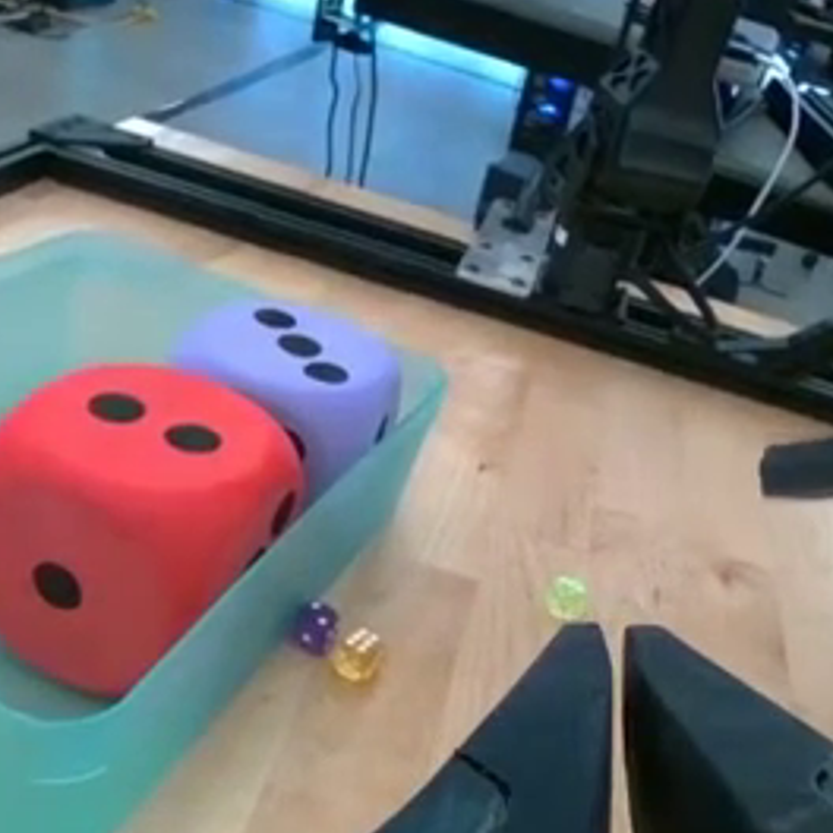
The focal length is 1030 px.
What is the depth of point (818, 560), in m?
0.527
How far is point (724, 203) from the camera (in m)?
1.019
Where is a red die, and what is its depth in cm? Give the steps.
Location: (137, 487)
Endpoints: (14, 412), (212, 602)
Span in pixels = √((212 − 14)² + (602 − 412)²) = 274 px
True span ≈ 8.0 cm
Depth = focal length × true span / span in pixels = 1030 × 8.0 / 274 = 30.1 cm
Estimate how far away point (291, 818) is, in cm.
31.0
